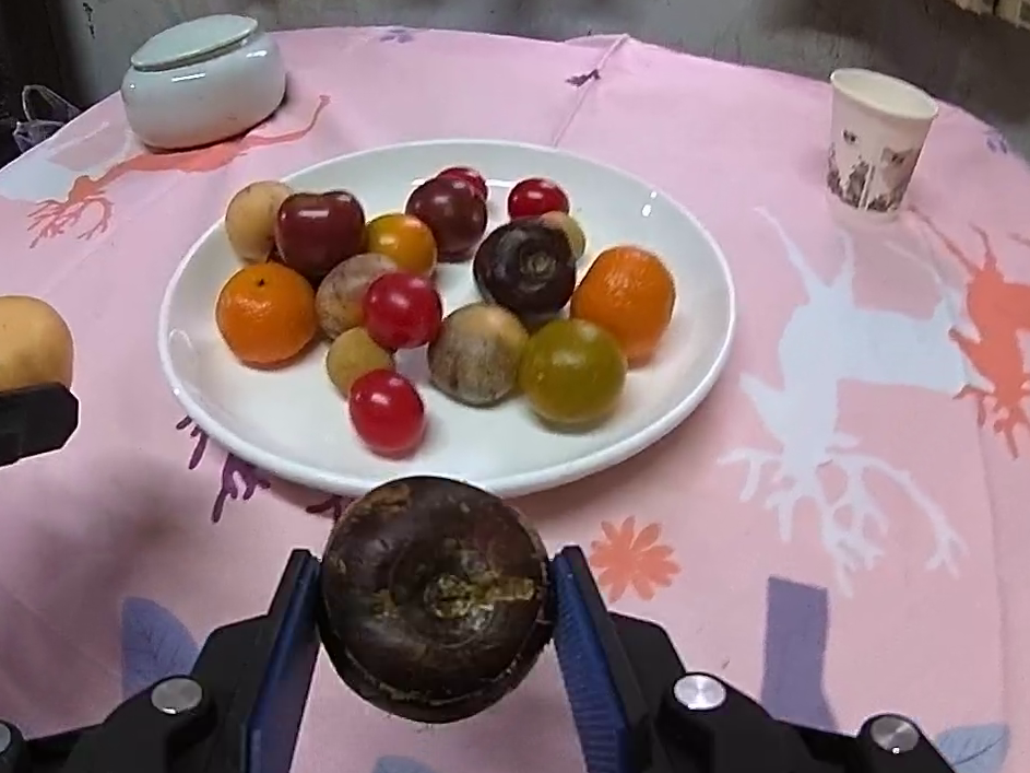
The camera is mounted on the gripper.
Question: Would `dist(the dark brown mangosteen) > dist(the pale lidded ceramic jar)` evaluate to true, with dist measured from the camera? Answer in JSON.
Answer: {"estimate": "no"}

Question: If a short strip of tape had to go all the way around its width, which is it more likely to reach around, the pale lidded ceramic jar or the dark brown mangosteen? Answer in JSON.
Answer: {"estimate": "the dark brown mangosteen"}

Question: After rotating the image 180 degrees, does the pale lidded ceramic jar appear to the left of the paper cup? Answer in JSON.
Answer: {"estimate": "no"}

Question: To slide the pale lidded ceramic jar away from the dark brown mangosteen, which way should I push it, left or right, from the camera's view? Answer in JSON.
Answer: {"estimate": "left"}

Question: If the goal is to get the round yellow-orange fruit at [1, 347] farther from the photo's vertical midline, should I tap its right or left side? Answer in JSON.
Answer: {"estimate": "right"}

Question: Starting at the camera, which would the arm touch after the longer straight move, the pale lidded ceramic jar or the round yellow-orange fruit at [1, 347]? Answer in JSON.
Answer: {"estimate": "the pale lidded ceramic jar"}

